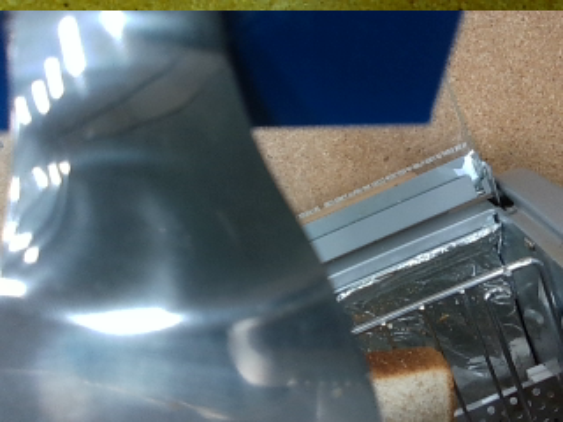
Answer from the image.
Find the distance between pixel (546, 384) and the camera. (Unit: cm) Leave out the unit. 29.3
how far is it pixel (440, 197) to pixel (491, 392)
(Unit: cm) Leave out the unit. 11.6
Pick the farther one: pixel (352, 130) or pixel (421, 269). pixel (352, 130)
